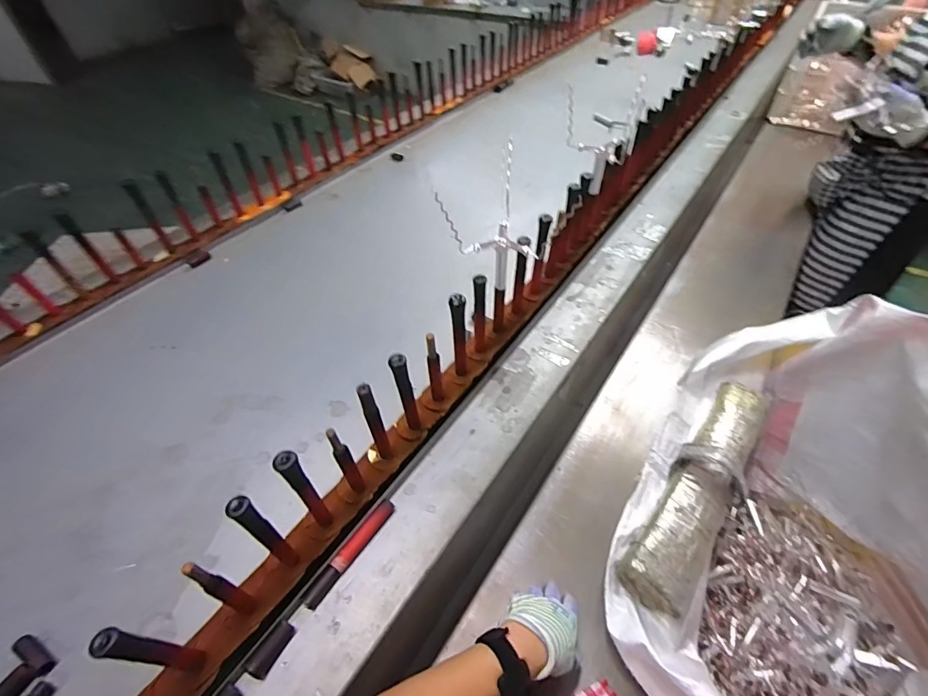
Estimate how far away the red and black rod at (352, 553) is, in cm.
48.3
